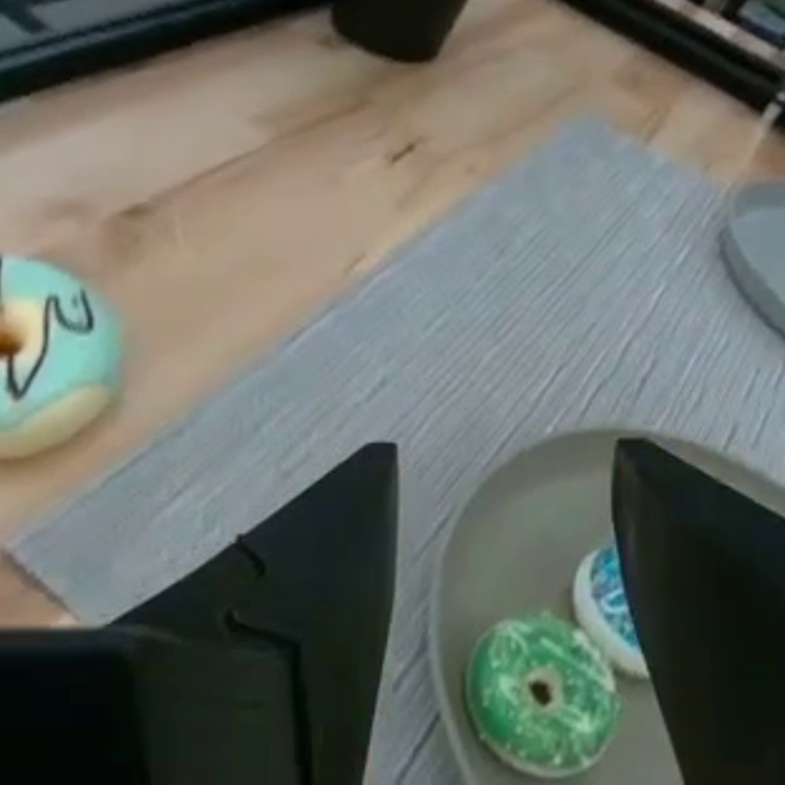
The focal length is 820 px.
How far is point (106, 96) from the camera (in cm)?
43.5
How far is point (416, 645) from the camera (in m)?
0.272
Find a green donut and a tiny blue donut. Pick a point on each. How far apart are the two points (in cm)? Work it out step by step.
Green donut: pixel (542, 685), depth ≈ 26.1 cm
Tiny blue donut: pixel (602, 612), depth ≈ 27.9 cm
Gap across the image ≈ 2.9 cm
Depth gap = 27.9 - 26.1 = 1.8 cm
Distance = sqrt(gap across the image^2 + depth gap^2) = sqrt(2.9^2 + 1.8^2) = 3.4 cm
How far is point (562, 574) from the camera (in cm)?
30.2
